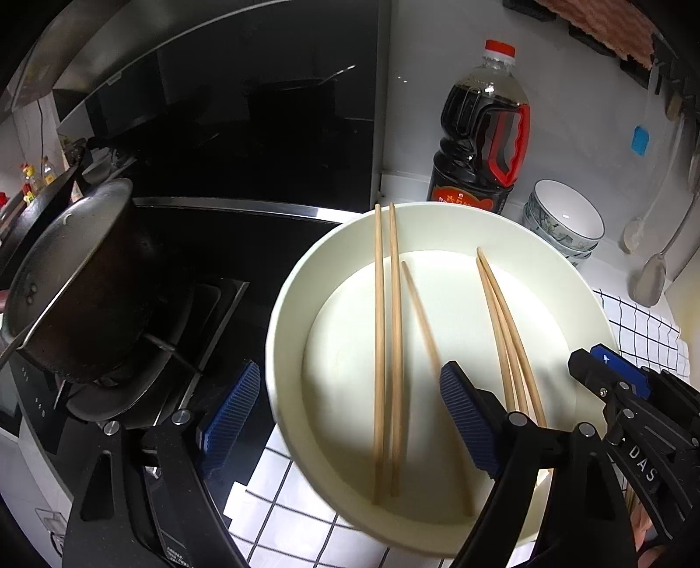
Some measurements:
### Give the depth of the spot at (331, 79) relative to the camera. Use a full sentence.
The spot at (331, 79) lies at roughly 216 millimeters from the camera.

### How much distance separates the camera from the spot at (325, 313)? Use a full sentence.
From the lens, the spot at (325, 313) is about 234 millimeters away.

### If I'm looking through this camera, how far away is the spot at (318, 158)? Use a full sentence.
The camera is separated from the spot at (318, 158) by 299 millimeters.

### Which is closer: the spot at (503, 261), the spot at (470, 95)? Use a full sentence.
Weighing the spot at (503, 261) against the spot at (470, 95) for camera distance, the nearer is the spot at (470, 95).

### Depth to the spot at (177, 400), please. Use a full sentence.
From where the picture was taken, the spot at (177, 400) is about 198 millimeters away.

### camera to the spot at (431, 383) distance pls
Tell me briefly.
The spot at (431, 383) sits 195 millimeters from the camera.

